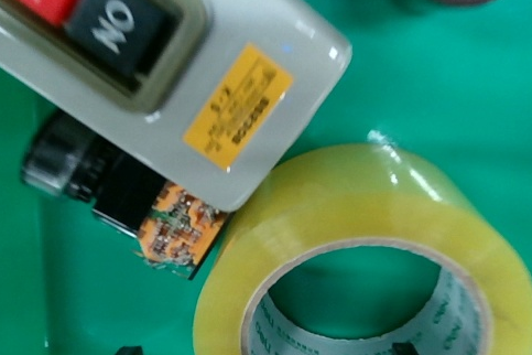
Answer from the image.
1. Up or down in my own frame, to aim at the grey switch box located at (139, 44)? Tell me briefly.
Up, in its own frame.
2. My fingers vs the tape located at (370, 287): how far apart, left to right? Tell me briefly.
1.7 in right.
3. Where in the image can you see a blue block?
This image doesn't seem to have a blue block in it.
